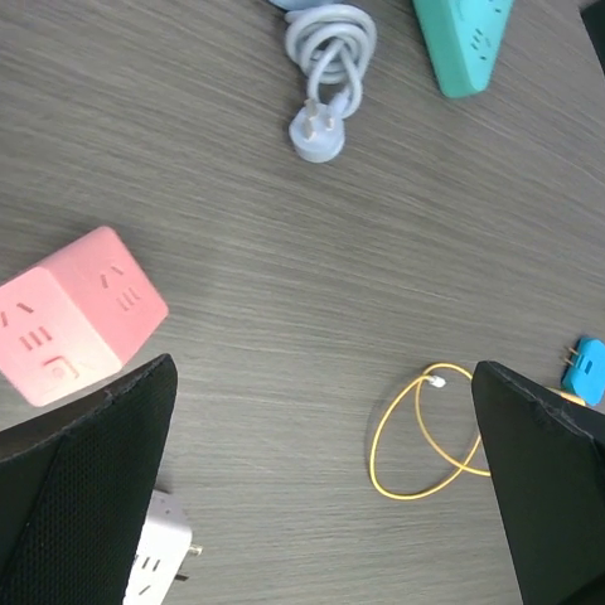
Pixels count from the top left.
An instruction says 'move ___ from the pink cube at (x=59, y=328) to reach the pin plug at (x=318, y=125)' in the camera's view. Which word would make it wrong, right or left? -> left
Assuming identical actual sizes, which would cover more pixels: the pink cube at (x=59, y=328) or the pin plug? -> the pink cube
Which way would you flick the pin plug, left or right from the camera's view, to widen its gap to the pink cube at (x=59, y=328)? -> right
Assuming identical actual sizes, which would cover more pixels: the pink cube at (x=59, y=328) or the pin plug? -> the pink cube
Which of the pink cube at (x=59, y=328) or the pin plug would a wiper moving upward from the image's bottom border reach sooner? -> the pink cube
